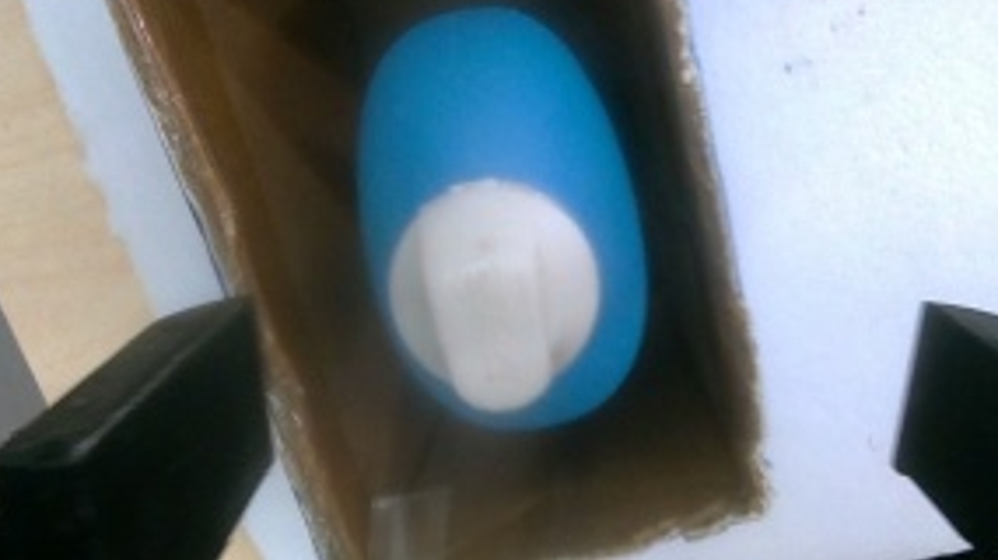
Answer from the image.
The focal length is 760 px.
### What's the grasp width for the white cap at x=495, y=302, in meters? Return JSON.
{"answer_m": 0.032}

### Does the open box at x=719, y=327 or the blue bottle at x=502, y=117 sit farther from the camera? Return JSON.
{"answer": "open box"}

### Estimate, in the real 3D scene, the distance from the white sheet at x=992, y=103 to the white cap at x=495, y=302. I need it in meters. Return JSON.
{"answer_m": 0.264}

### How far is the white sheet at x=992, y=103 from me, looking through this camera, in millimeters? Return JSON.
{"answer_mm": 283}

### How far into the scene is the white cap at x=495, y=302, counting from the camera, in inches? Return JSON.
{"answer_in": 4.3}

